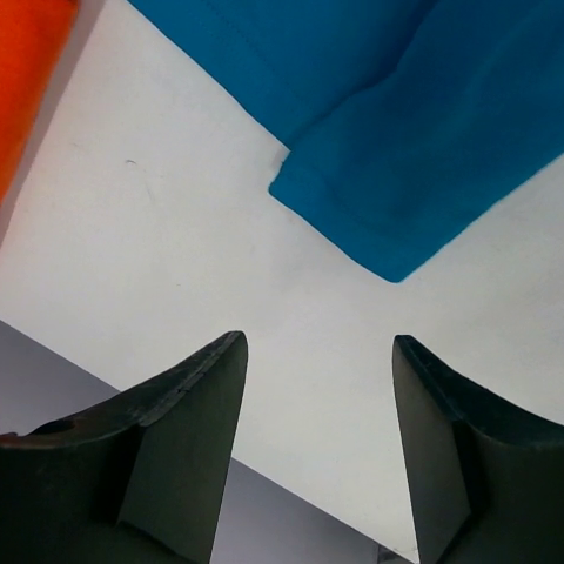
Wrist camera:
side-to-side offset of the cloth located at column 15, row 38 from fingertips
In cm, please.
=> 10.6 centimeters left or so.
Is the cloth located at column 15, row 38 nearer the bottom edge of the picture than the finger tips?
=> No.
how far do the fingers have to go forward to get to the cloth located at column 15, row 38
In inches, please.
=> Around 3.3 inches forward.
